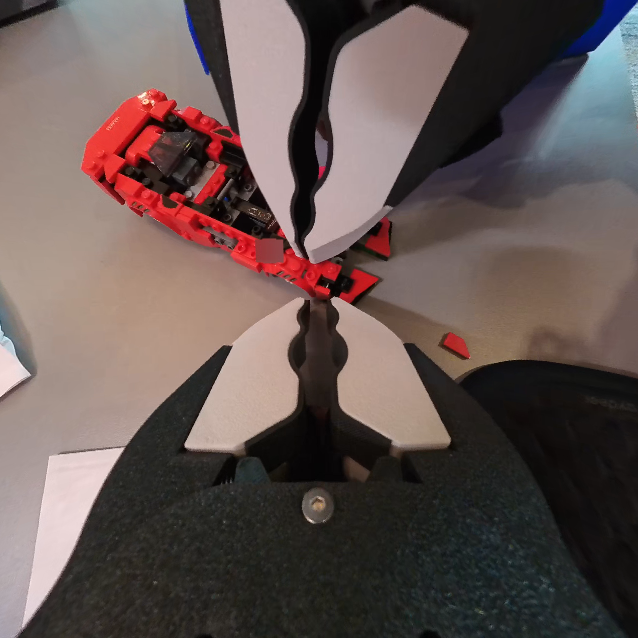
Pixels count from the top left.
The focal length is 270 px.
For this photo, is the spot at (459, 611) or the spot at (404, 82) closer to the camera?
The spot at (459, 611)
For this photo, is the spot at (250, 191) or the spot at (444, 443) closer to the camera?
The spot at (444, 443)
For this photo, is the spot at (253, 368) or the spot at (70, 172) closer to the camera?
The spot at (253, 368)
Tell me the distance from the viewpoint to the spot at (447, 367).
0.140m
how far the spot at (444, 443) from the spot at (70, 172)
0.269m
For the log: distance between the spot at (459, 611) and the spot at (250, 191)?
0.185m
